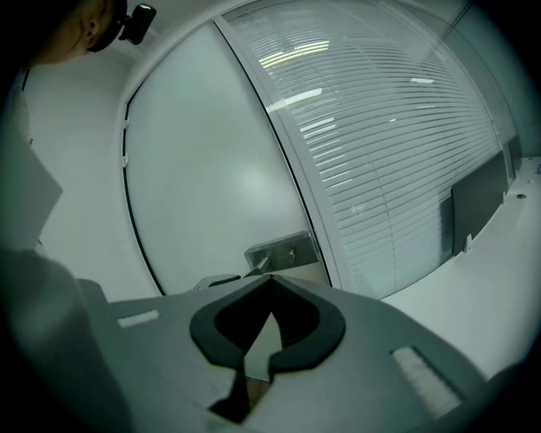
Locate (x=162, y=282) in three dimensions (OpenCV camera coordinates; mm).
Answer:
(-597, 376, 522)

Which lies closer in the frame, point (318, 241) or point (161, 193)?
point (318, 241)

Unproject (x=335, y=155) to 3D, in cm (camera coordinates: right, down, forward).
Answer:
(15.1, -14.1, 27.1)

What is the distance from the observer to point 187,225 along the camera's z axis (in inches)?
16.13

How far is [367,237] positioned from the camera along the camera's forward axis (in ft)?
0.917

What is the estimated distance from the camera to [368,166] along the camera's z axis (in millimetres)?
256

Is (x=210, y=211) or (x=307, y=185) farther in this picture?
(x=210, y=211)

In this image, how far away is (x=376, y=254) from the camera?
0.913ft

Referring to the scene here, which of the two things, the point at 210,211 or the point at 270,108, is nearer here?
the point at 270,108

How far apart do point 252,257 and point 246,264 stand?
0.049m

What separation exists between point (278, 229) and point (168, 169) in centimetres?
47.3

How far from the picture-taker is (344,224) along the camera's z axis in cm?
28.7

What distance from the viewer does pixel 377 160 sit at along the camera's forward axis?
9.77 inches

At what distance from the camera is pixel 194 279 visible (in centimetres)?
44.5

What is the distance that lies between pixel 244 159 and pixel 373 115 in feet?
1.214

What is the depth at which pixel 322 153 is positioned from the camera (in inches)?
10.84

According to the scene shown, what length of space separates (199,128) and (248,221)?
0.361 m
